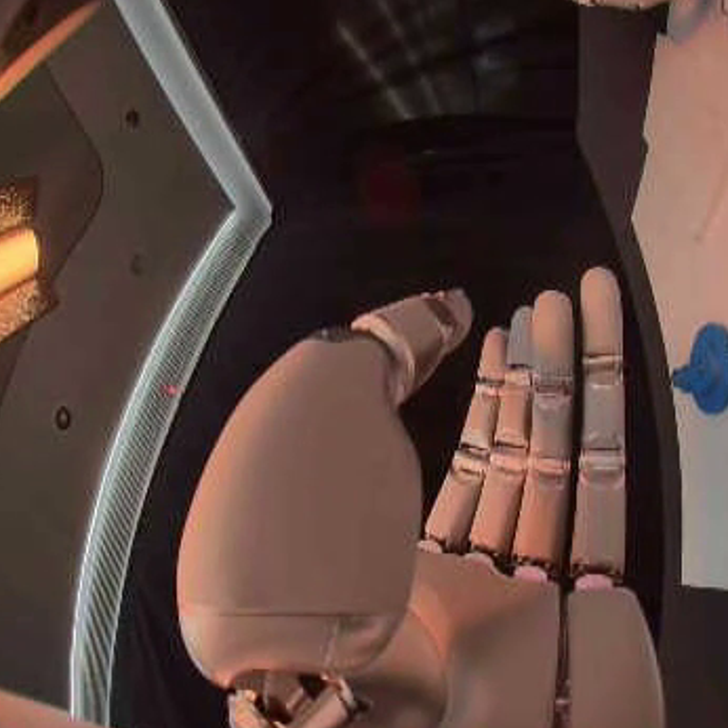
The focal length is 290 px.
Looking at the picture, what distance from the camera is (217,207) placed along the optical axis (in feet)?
5.16

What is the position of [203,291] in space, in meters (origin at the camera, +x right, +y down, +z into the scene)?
(-0.941, -0.342, 1.524)

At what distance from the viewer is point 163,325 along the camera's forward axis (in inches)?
55.44

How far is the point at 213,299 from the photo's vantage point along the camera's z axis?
1.56 m

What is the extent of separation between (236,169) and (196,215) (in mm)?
340

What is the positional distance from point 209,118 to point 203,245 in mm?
621

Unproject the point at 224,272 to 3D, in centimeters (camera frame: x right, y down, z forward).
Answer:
(-84.6, -44.1, 159.9)

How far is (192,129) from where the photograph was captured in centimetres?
132.9

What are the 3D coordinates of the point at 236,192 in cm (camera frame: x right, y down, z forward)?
(-81.7, -85.8, 161.2)

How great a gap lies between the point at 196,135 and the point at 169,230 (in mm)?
477

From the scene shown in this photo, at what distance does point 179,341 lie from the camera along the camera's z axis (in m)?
1.44

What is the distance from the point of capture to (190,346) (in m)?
1.48

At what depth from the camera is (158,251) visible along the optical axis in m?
1.33

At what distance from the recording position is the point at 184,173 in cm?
135.9

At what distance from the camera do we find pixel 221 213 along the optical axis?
5.253ft
